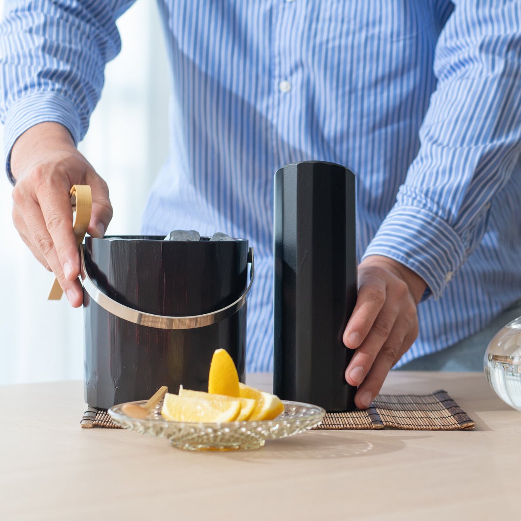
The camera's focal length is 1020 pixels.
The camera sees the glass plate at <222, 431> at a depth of 825 millimetres.
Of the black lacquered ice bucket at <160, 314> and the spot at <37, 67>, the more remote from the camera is the spot at <37, 67>.
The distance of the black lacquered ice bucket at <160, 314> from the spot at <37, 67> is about 557 millimetres.
